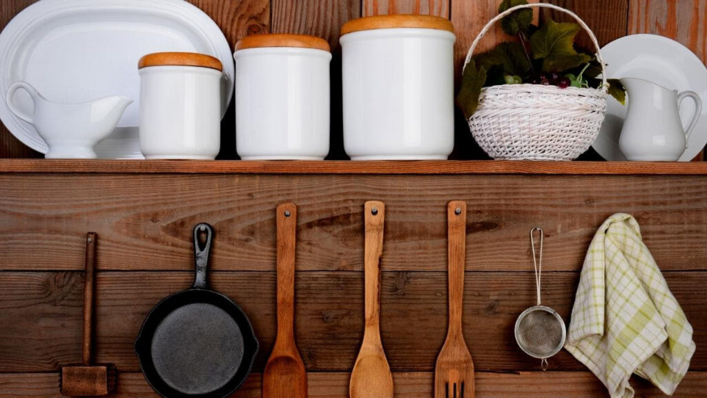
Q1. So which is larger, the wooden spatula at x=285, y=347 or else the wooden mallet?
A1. the wooden spatula

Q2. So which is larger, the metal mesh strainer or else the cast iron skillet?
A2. the cast iron skillet

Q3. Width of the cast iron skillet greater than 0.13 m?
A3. yep

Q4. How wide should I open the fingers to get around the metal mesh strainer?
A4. 0.07 m

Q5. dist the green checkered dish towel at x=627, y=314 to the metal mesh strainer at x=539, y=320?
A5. 0.13 m

